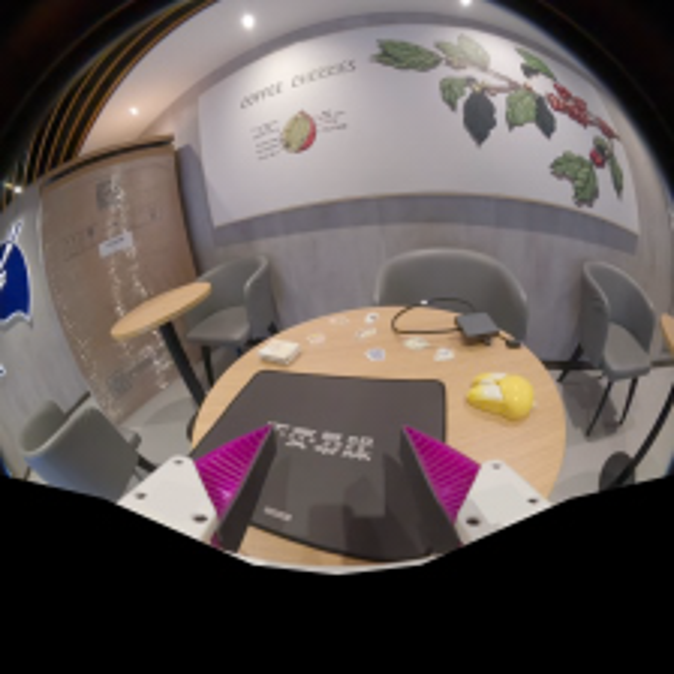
- How far does the camera sit from the smaller table located at x=157, y=308? In cm, please.
- 94.8 cm.
- Tell me which of point x=203, y=203 and the yellow mouse located at x=507, y=392 is more distant from the lens.
- Point x=203, y=203.
- distance from camera to point x=230, y=503? In cm, please.
- 7.6 cm.
